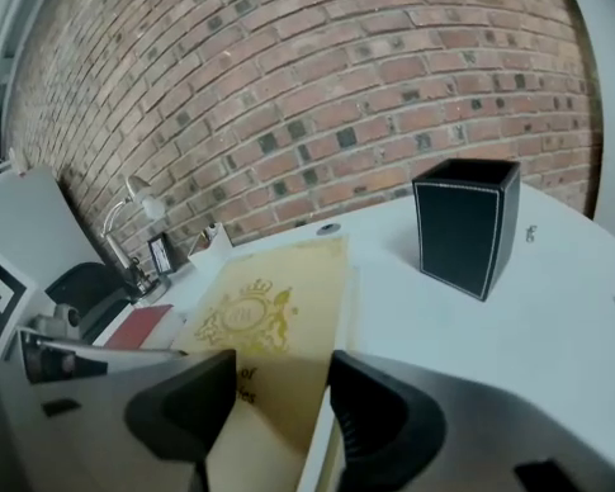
**Question:** ok so the point at (406,348) and the point at (288,323), which one is further away from the camera in this shot
Answer in a sentence.
**Answer:** Checking the point at (406,348) against the point at (288,323), the farther from the camera turns out to be the point at (406,348).

**Question:** Could you check which is nearer to the camera, the point at (225,112) or the point at (275,363)? Answer in a sentence.
**Answer:** The nearer to the camera, of the point at (225,112) and the point at (275,363), is the point at (275,363).

**Question:** How far away from the viewer does the point at (256,230) sit? Answer in a sentence.
**Answer:** The camera sees the point at (256,230) at a depth of 549 millimetres.

**Question:** How far is the point at (406,348) located from the point at (288,323)? Answer in a sentence.
**Answer:** distance from the point at (406,348) to the point at (288,323) is roughly 126 millimetres

**Question:** Guess how far the point at (199,99) is from the lens. Answer in a sentence.
**Answer:** The point at (199,99) appears at a camera distance of 373 millimetres.

